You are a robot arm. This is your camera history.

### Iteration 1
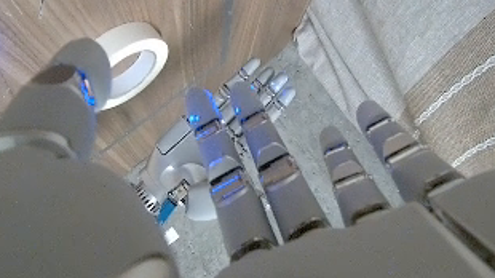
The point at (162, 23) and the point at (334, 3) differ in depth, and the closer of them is the point at (162, 23).
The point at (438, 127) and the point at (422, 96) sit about 2.8in from each other.

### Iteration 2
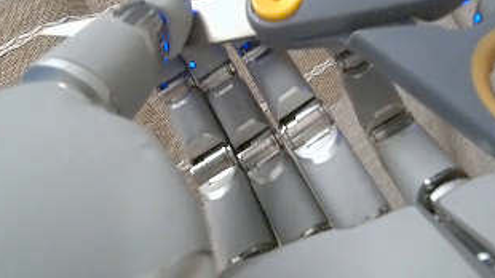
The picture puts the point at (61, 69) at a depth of 3.0in.
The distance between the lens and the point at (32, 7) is 17.4in.
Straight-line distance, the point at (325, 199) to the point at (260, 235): 0.9in.
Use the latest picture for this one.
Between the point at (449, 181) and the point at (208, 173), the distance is 2.9in.

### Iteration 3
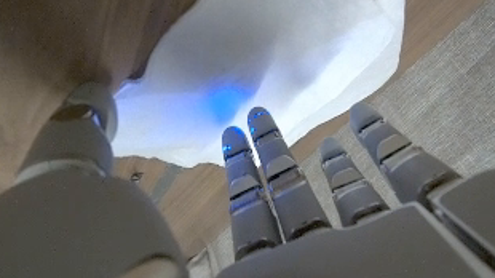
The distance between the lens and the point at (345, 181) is 4.6in.
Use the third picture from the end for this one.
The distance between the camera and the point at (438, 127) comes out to 27.0in.
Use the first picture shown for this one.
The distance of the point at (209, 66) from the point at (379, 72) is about 14.1in.
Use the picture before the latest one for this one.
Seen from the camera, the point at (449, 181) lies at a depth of 3.2in.
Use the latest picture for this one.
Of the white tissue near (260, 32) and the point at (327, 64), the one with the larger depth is the point at (327, 64).
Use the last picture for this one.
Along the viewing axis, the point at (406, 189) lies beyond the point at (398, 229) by 1.3in.
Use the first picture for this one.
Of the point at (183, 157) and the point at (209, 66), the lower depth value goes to the point at (183, 157).
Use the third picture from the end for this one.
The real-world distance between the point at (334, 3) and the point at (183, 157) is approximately 19.0in.
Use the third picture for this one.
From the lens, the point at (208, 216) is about 19.8in away.
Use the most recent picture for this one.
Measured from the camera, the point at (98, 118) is 4.5in away.
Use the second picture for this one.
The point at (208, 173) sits 4.8in from the camera.
